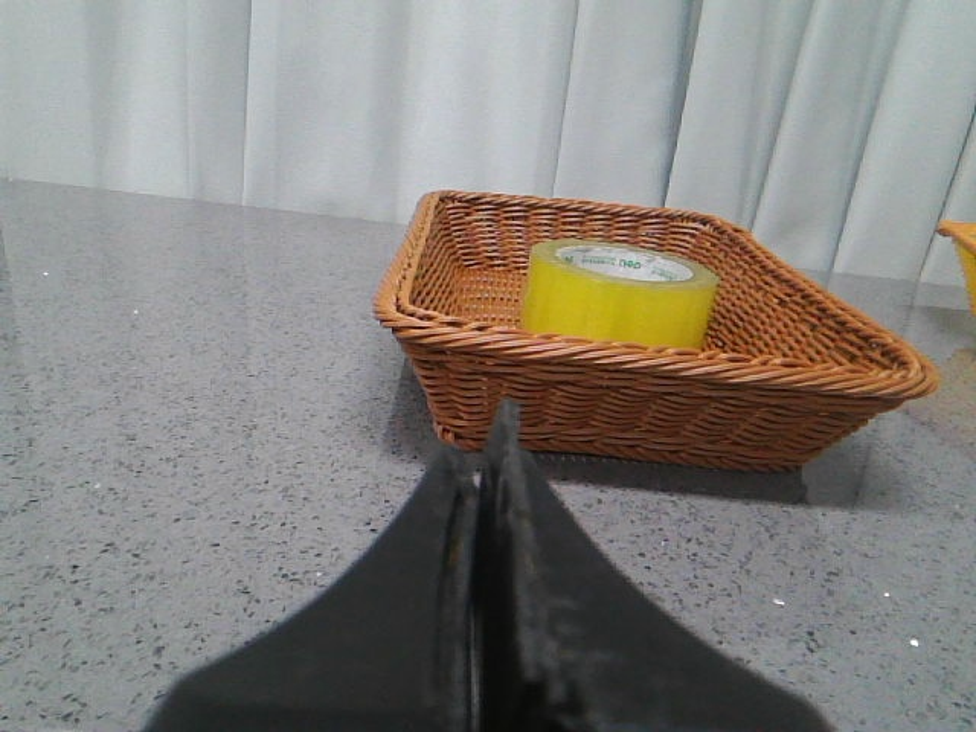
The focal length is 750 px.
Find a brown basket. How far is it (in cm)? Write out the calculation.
Location: (641, 397)
Edges: (374, 312), (920, 354)
Span in the image = sqrt((920 - 374)^2 + (354 - 312)^2) = 548 px
True span: about 24.0 cm
Depth = focal length * true span / span in the image = 750 * 24.0 / 548 = 32.8 cm
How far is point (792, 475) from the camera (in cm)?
35.4
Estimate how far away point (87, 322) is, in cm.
43.9
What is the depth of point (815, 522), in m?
0.317
